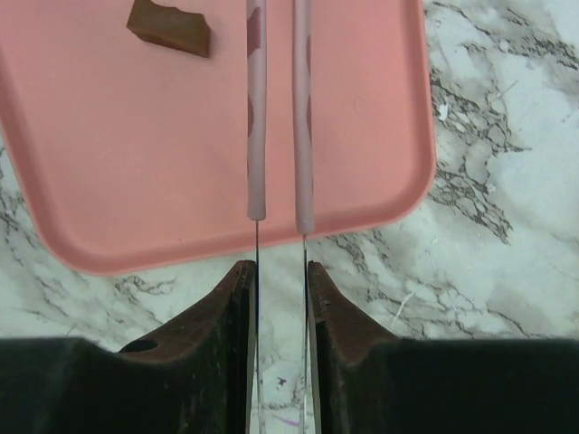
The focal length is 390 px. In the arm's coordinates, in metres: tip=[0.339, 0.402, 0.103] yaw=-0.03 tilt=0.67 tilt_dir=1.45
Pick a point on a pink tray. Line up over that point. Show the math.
Pink tray: at (119, 110)
Going straight down, the gripper lands at: (278, 224)
Gap right in the image ~ -0.083 m
Gap up in the image ~ 0.066 m
Image right, in the arm's axes = (cos(yaw), sin(yaw)) = (cos(-0.03), sin(-0.03)) = (1.000, -0.030)
Image up, in the arm's axes = (-sin(yaw), cos(yaw)) = (0.030, 1.000)
Move = gap right * image right + gap up * image up = -0.083 * (1.000, -0.030) + 0.066 * (0.030, 1.000) = (-0.081, 0.068) m
Target = tip + move = (0.339, 0.402) + (-0.081, 0.068) = (0.258, 0.470) m
Length of the move = sqrt((-0.081)**2 + 0.068**2) = 0.106 m
Already lined up (within 0.02 m)? 0.106 >= 0.02, so no
